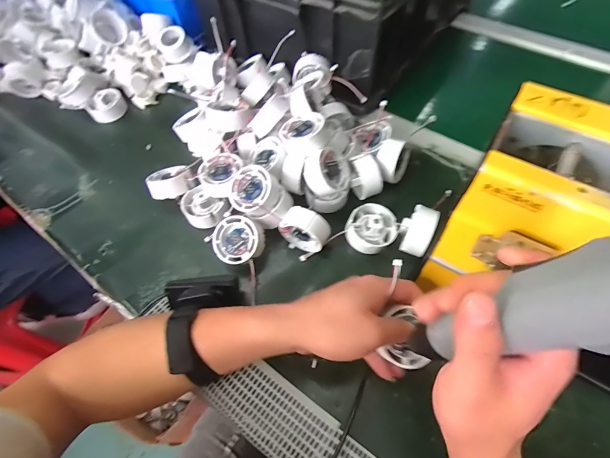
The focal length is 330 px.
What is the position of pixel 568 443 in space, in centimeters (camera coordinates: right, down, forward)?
(23.2, 18.8, 28.7)

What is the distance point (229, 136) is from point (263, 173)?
99 millimetres

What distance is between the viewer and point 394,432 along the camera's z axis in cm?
29.4

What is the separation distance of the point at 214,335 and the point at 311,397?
0.117 m

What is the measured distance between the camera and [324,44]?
44.6 centimetres

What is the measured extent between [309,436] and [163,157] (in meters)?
0.477

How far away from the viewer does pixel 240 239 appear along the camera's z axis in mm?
370

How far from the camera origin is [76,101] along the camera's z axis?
0.541 m

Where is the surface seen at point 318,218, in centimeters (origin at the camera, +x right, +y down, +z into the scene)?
(1.5, -1.1, 35.8)

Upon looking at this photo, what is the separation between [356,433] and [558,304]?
0.222 m

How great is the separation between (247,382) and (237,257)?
5.12 inches

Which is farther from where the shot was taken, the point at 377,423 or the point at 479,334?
the point at 377,423

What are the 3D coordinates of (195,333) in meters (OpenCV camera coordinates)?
(-0.090, 0.086, 0.268)

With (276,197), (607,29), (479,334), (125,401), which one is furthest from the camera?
(607,29)

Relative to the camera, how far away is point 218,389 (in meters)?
0.301

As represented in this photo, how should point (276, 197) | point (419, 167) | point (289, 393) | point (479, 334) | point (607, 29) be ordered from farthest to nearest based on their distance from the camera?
point (607, 29) → point (419, 167) → point (276, 197) → point (289, 393) → point (479, 334)

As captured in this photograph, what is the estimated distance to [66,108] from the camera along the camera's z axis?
0.562m

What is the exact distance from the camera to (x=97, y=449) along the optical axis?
96.3 cm

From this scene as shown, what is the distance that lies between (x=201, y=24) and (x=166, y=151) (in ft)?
0.792

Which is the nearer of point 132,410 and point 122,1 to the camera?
point 132,410

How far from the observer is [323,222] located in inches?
14.32

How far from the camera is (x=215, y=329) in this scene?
0.881 feet
